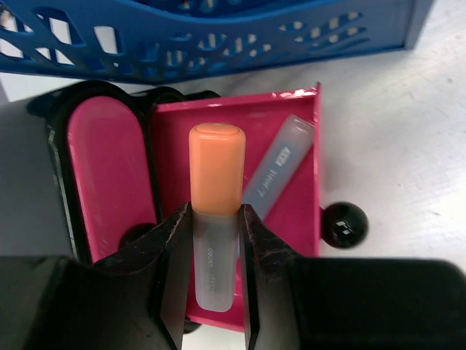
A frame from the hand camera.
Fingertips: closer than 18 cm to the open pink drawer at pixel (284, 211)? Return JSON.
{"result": true}
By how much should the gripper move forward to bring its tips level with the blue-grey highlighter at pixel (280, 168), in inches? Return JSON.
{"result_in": 1.9}
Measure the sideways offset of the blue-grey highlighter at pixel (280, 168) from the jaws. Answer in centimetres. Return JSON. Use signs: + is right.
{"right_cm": 4.1}
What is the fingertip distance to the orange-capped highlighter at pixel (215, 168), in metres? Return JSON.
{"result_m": 0.034}
